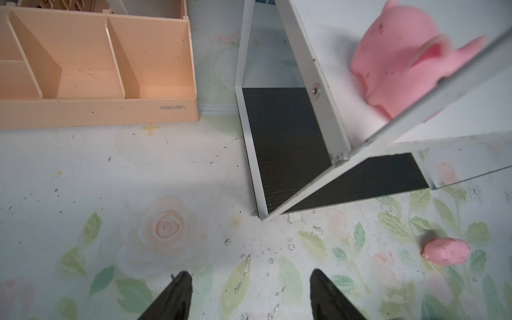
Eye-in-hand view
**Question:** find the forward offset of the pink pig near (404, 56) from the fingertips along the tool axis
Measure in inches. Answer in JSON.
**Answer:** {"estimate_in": 0.7}

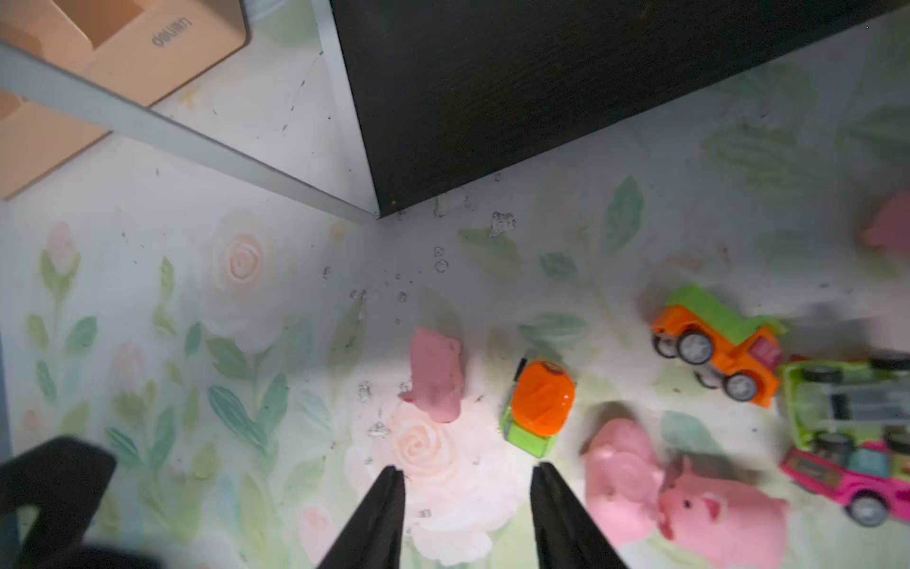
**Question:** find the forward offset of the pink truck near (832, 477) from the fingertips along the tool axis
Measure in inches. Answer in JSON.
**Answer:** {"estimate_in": 0.8}

